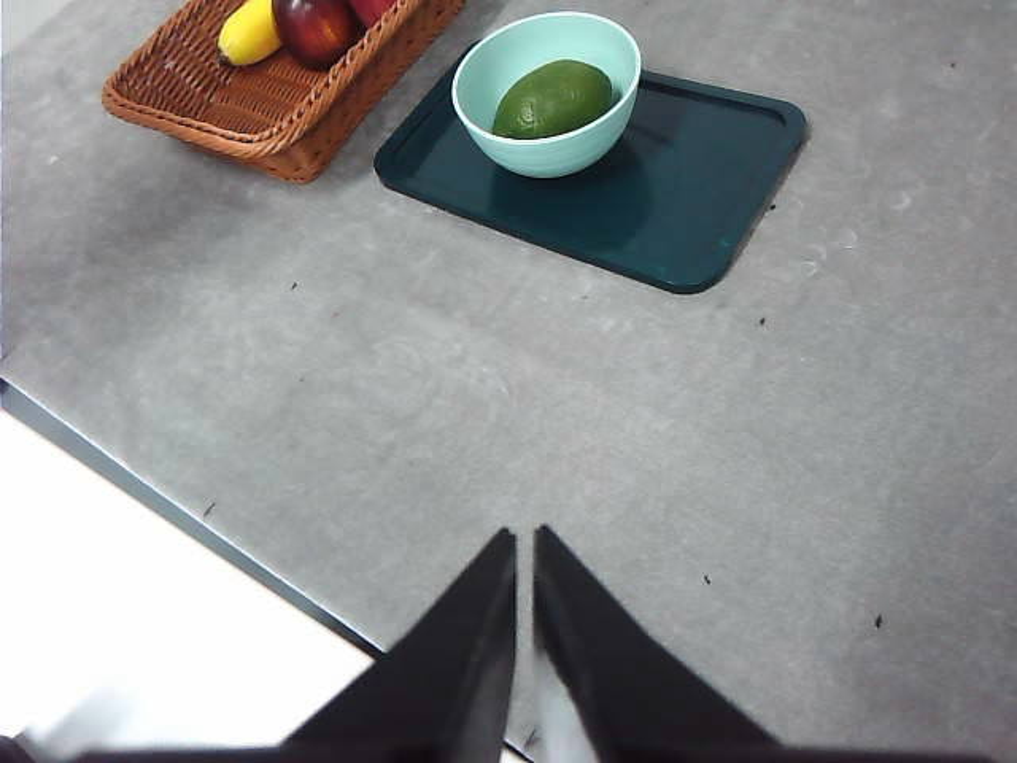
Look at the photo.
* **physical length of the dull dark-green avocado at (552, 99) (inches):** 3.0
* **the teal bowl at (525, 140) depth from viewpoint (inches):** 16.7
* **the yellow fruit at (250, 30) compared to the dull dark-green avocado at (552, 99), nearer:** dull dark-green avocado
